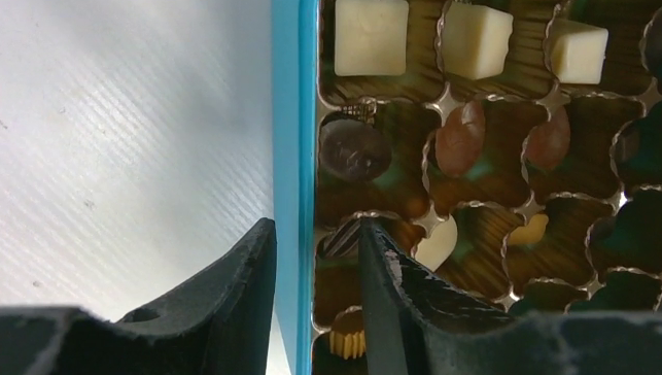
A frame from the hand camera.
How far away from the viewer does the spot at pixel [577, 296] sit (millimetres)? The distance from the camera to the spot at pixel [577, 296] is 208mm.
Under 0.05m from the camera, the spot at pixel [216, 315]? No.
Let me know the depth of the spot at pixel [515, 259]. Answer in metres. From the viewpoint of this photo, the spot at pixel [515, 259] is 0.208m away.
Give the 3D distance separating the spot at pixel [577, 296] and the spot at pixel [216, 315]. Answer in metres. A straight line from the spot at pixel [577, 296] to the spot at pixel [216, 315] would be 0.193m long.
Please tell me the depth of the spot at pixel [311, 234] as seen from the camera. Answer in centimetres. The spot at pixel [311, 234] lies at roughly 13.9cm from the camera.
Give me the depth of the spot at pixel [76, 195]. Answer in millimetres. Relative to the camera, the spot at pixel [76, 195] sits at a depth of 173mm.
